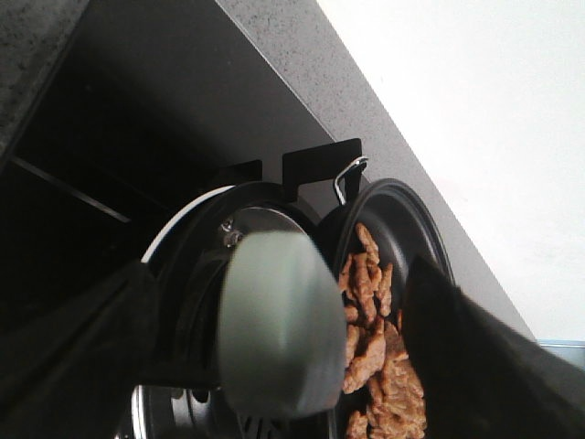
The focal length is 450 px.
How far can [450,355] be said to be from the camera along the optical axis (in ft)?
0.30

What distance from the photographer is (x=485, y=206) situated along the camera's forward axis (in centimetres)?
59.2

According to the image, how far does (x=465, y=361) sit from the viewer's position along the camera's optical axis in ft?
0.28

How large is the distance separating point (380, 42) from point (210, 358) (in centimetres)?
30.2

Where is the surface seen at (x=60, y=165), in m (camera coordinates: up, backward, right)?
(0.012, -0.169, -0.087)

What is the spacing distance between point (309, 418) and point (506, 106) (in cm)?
37.5

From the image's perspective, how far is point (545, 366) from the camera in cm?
7.3

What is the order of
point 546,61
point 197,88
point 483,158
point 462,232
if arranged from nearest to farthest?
point 197,88, point 546,61, point 483,158, point 462,232

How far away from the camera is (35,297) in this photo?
155 mm

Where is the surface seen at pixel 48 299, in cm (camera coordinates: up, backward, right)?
(-3.5, -15.9, -8.6)

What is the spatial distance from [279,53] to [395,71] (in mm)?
146

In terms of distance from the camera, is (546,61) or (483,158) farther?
(483,158)

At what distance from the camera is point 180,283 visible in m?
0.19

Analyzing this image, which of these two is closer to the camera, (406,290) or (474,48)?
(406,290)

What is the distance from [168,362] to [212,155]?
0.11 m

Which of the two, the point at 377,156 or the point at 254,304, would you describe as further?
the point at 377,156

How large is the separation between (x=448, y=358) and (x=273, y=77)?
235 millimetres

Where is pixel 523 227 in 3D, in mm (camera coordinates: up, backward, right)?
(-39, -622, 317)

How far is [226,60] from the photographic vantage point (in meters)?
0.26

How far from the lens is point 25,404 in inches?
2.51

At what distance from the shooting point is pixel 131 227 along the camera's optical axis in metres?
0.19

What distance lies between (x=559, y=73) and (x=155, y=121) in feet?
1.11

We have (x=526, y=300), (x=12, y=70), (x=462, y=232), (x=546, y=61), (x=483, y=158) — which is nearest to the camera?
(x=12, y=70)
